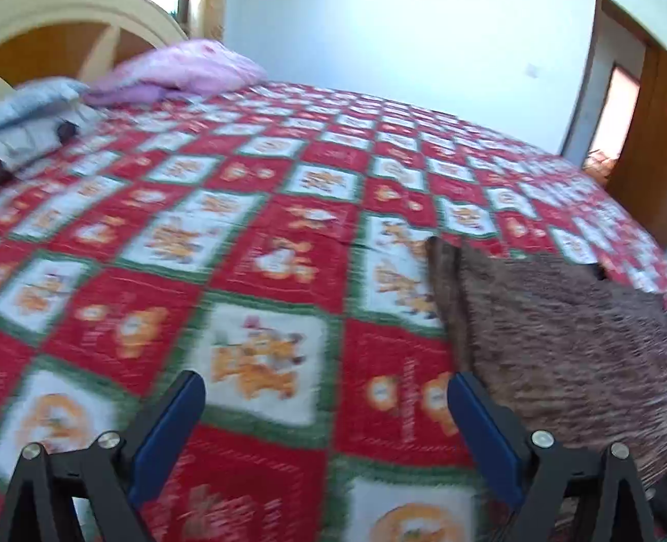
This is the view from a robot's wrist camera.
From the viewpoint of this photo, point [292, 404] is 0.147 m away.
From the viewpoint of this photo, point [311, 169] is 0.391 m away.
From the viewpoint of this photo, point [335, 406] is 0.152 m away.
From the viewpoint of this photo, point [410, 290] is 0.239 m away.
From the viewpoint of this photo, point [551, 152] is 1.834 m away.
